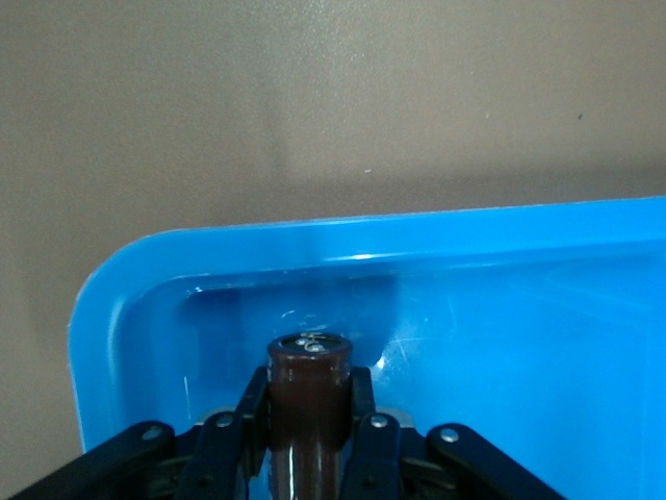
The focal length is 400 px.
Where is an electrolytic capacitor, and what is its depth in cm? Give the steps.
Position in the image: (309, 400)
Edges: (269, 416), (351, 416)
Apparent size = 351 − 269 = 82 px
True size ≈ 2.7 cm
Depth = focal length × true size / apparent size = 400 × 2.7 / 82 = 13.2 cm
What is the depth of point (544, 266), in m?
0.165
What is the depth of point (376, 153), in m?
0.153
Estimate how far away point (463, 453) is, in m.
0.103
